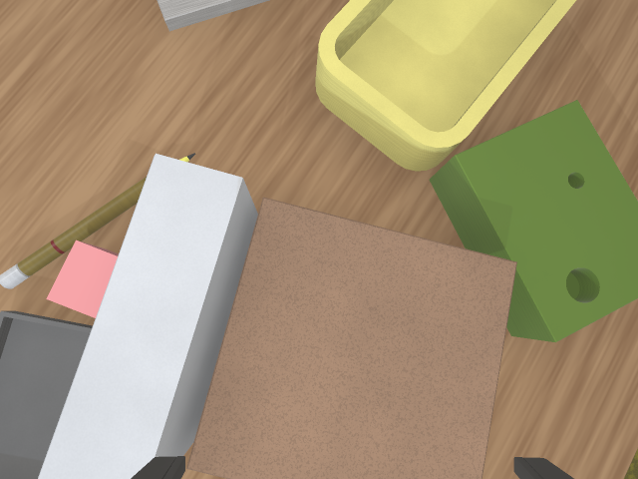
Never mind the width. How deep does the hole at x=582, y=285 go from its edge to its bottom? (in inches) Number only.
0.6

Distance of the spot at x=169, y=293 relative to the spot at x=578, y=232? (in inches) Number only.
8.0

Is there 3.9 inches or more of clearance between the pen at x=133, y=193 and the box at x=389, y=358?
no

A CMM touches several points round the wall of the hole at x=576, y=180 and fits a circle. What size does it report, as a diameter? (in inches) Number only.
0.4

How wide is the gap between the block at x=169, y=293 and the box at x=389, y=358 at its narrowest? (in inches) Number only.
0.2

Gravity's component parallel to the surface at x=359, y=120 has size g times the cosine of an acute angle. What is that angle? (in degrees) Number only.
0

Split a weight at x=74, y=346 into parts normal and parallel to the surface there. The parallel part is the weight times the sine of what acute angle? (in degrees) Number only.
0

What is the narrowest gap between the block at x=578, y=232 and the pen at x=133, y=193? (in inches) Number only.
5.8

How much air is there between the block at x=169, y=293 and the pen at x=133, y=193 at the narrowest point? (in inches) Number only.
1.0

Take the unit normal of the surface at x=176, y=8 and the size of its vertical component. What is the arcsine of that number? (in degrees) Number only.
90

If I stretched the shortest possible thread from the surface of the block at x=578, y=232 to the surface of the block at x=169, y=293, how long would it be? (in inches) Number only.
4.3

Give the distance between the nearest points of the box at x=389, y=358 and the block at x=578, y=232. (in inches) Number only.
0.2

